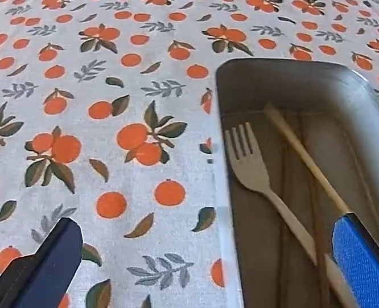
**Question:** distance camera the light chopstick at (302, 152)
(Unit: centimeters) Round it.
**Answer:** 26 centimeters.

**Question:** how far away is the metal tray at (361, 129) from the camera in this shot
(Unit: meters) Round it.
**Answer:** About 0.25 meters.

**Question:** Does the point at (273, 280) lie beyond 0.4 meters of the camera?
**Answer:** nope

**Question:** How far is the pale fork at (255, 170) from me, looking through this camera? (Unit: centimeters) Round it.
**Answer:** Looks like 24 centimeters.

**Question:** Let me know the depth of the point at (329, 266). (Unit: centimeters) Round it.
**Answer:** 20 centimeters.

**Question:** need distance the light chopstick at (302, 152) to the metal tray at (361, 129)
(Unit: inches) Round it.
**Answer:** The distance is about 2 inches.

